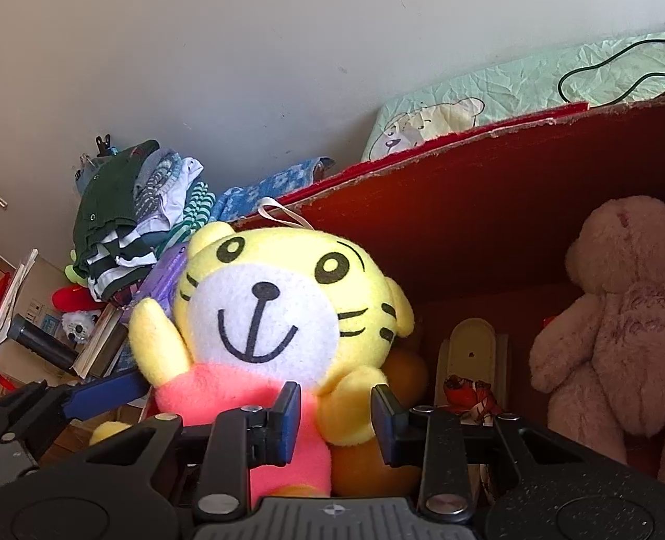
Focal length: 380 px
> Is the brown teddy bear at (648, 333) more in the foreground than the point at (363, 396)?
yes
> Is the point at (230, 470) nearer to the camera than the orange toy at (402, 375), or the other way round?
point at (230, 470)
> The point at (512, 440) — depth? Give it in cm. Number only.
7.2
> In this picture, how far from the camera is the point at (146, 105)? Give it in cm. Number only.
66.8
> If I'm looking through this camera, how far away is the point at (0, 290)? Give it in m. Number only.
0.905
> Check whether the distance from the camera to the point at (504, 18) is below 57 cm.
yes
